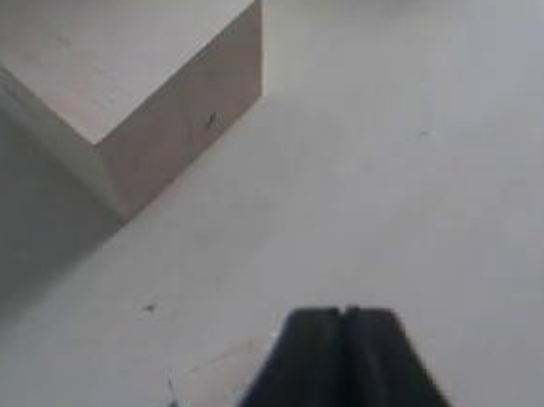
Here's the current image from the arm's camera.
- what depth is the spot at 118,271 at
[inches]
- 14.4 inches.
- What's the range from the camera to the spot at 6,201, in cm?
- 37.5 centimeters.
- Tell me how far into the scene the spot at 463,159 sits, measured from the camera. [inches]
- 15.1 inches.
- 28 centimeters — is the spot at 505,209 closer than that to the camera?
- No.
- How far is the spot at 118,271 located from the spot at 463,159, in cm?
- 14.5 centimeters.
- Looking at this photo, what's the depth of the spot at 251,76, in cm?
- 36.6 centimeters.
